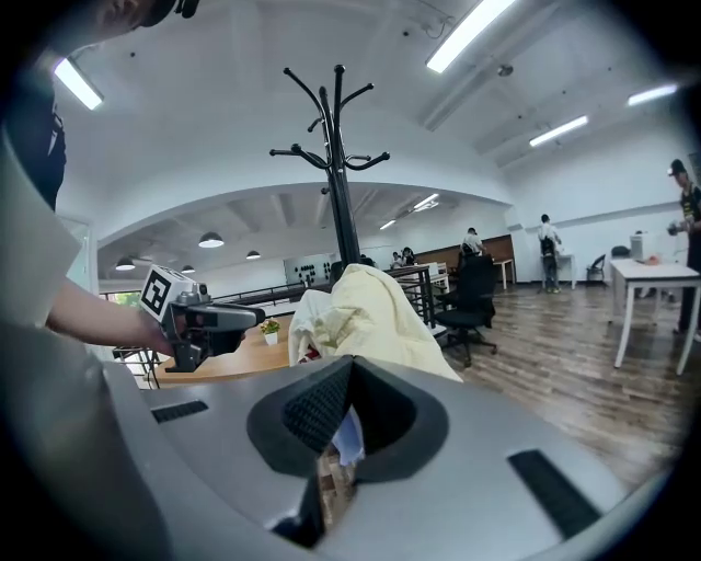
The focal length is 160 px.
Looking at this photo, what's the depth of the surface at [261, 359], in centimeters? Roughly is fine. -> approximately 67 cm
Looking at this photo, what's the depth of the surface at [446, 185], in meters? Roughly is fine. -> approximately 2.28 m
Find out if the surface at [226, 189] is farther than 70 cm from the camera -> yes
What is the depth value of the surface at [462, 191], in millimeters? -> approximately 2393 mm
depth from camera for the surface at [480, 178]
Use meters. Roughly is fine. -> approximately 2.60 m
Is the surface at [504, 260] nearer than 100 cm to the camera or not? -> no
